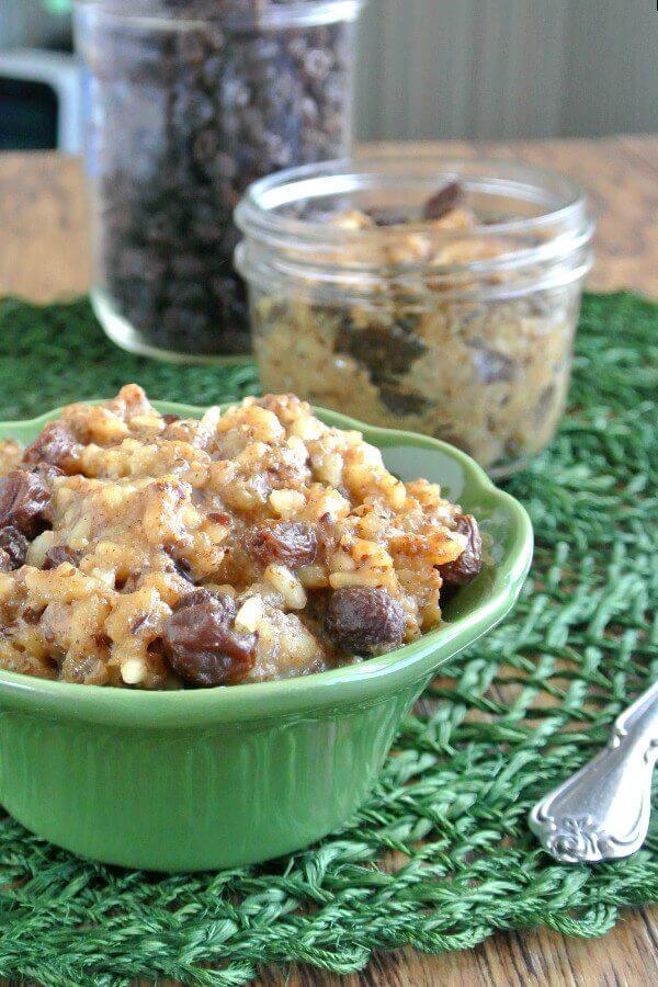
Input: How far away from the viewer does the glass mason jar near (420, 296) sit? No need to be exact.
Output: around 0.44 m
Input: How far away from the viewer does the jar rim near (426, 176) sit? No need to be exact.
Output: around 0.51 m
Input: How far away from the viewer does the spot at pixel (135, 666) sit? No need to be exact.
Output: around 0.32 m
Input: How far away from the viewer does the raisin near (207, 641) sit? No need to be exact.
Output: around 0.32 m
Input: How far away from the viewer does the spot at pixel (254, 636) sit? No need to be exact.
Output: around 0.33 m
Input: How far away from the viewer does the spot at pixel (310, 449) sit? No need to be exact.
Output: around 0.36 m
